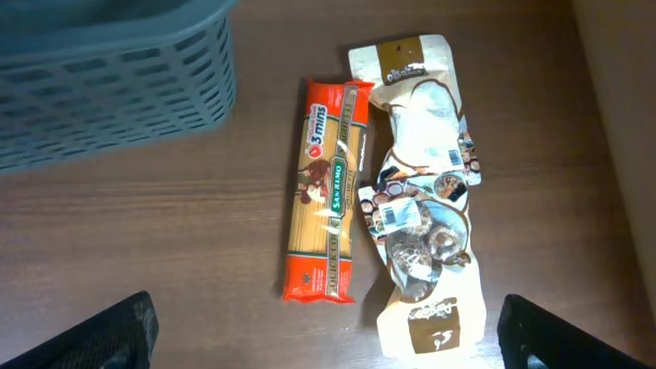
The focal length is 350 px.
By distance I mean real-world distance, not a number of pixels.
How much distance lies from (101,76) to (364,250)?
352 mm

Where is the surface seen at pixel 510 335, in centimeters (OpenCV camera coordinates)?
(4.7, 3.9, 8.9)

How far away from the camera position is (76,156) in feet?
1.413

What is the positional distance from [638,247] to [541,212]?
158 mm

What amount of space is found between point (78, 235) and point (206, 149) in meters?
0.191

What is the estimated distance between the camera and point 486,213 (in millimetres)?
506

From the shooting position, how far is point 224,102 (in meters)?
0.401

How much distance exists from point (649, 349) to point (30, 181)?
2.870ft

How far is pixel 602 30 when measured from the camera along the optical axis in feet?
1.787

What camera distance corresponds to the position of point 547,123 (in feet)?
1.790

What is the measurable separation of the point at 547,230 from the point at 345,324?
1.077 ft

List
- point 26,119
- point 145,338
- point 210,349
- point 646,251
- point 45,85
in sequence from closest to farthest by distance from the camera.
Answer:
point 145,338
point 45,85
point 26,119
point 210,349
point 646,251

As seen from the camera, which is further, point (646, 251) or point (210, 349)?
point (646, 251)

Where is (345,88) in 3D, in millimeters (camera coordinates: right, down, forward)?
(24, -130, 472)

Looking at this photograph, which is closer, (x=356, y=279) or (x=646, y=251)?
(x=356, y=279)

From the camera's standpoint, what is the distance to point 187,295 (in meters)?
0.439

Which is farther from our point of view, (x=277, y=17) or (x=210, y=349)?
(x=277, y=17)

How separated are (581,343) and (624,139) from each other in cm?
62.0

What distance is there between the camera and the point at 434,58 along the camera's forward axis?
51.9 centimetres

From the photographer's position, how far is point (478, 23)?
1.860 feet

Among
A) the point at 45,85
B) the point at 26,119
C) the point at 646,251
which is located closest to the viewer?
the point at 45,85

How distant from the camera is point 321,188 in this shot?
44.4 cm

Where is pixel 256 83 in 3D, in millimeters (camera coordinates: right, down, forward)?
(-104, -147, 503)
